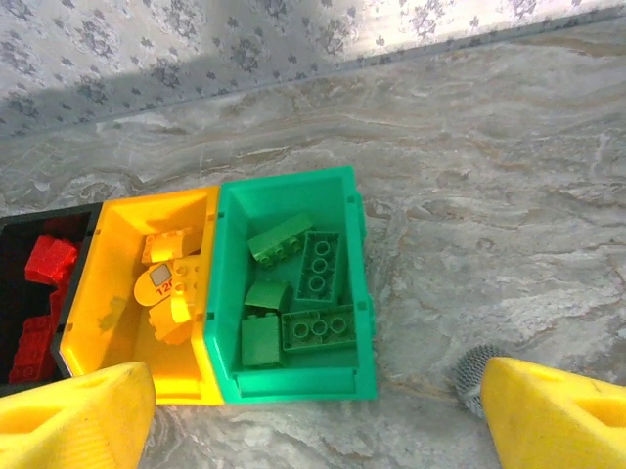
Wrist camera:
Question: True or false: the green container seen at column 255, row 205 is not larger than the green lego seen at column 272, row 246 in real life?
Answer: False.

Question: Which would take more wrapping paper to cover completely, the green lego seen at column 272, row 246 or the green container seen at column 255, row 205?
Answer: The green container.

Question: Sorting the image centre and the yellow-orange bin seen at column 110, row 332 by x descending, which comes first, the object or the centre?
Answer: The centre.

